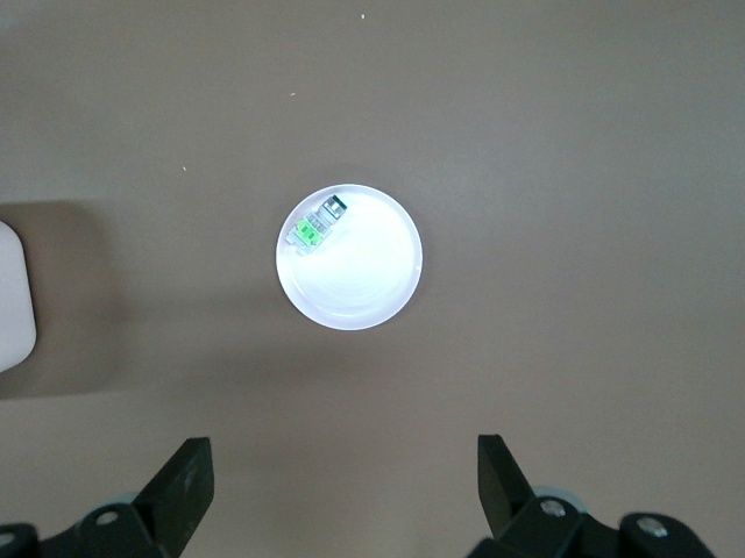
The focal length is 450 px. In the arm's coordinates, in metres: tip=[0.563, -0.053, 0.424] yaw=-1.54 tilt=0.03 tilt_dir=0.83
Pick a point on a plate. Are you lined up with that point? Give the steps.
Plate: at (353, 284)
Going straight down, the gripper lands at: (370, 295)
Offset right in the picture ≈ -0.023 m
Offset up in the picture ≈ 0.015 m
Picture right, in the arm's axes = (cos(yaw), sin(yaw)) = (cos(-1.54), sin(-1.54)) = (0.031, -1.000)
Picture up, in the arm's axes = (-sin(yaw), cos(yaw)) = (1.000, 0.031)
Move = offset right * picture right + offset up * picture up = -0.023 * (0.031, -1.000) + 0.015 * (1.000, 0.031) = (0.014, 0.023) m
Goal = tip + move = (0.563, -0.053) + (0.014, 0.023) = (0.577, -0.030) m
Distance to move = sqrt(0.014^2 + 0.023^2) = 0.027 m
Lined up (within 0.02 m)? 0.027 >= 0.02, so no
